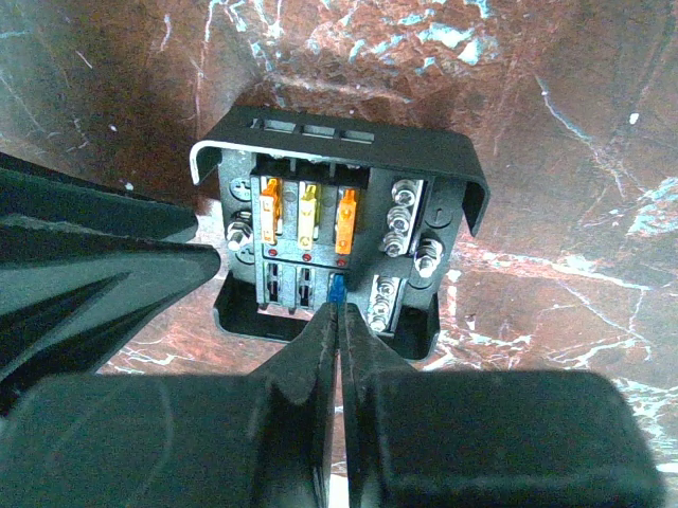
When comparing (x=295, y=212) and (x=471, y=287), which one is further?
(x=471, y=287)

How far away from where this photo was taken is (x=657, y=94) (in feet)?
0.410

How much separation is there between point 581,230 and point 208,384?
0.529 feet

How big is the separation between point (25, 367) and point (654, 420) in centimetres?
29.1

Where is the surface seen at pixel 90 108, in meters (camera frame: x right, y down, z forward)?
(-0.091, -0.054, 0.148)

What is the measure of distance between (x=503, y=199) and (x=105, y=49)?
0.146m

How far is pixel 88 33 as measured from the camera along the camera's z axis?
0.132m

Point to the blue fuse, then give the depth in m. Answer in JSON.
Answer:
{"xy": [336, 282], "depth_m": 0.152}

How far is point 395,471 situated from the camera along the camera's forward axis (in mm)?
31

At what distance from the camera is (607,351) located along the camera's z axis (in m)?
0.196

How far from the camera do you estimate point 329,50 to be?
128mm

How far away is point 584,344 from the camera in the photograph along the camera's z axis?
195 millimetres

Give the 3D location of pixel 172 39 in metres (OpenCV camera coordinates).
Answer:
(-0.054, -0.069, 0.131)

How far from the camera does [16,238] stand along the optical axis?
101 mm

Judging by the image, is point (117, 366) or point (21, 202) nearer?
point (21, 202)

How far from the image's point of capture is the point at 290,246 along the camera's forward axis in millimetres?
147

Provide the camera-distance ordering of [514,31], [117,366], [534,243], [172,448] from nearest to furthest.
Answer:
[172,448] < [514,31] < [534,243] < [117,366]

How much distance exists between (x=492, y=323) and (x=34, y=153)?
207 mm
